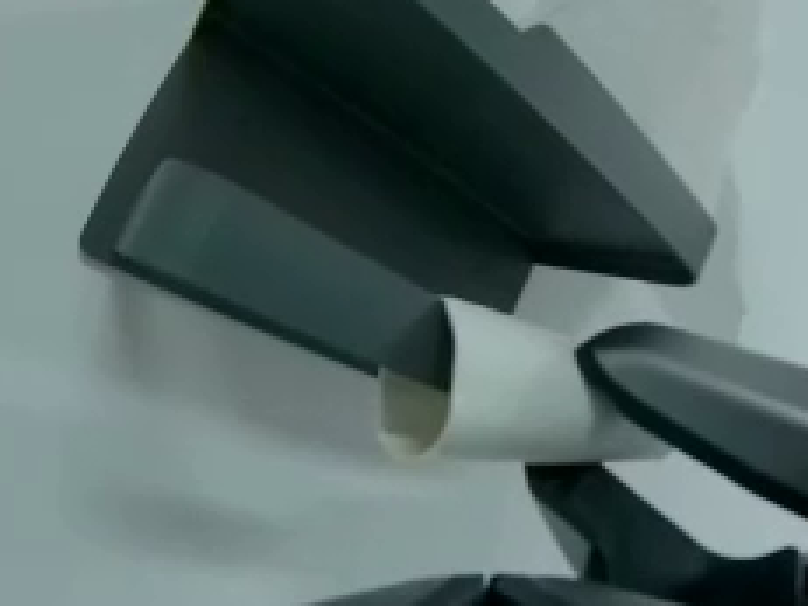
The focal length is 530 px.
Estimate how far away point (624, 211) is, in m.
0.148
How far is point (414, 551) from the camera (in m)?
0.232
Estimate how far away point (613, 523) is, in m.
0.159
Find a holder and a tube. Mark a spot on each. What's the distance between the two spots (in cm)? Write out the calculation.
Holder: pixel (397, 103), depth ≈ 15.2 cm
Tube: pixel (480, 390), depth ≈ 12.0 cm
Difference across the image ≈ 8.4 cm
Depth difference = 15.2 − 12.0 = 3.2 cm
Total distance = √(difference across the image² + depth difference²) = √(8.4² + 3.2²) = 9.0 cm
